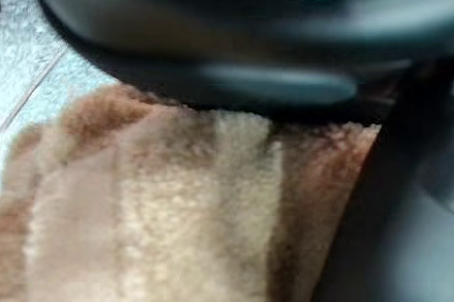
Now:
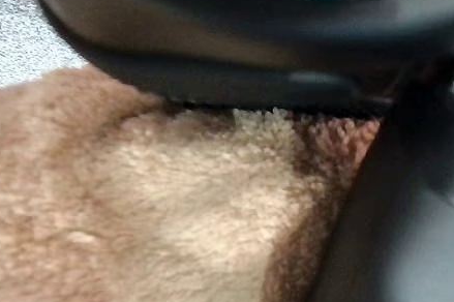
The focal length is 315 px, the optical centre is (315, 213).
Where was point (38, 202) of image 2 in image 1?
out of view
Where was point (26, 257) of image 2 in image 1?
out of view
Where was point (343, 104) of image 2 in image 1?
on the gripper
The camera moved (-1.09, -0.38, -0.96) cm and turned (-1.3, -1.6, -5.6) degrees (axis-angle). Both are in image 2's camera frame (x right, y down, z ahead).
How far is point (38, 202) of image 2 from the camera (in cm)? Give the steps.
In image 1: out of view, so can't triangulate
Depth by eye ≈ 7.2 cm
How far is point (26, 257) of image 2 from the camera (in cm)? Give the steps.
In image 1: out of view, so can't triangulate
Depth by eye ≈ 7.2 cm
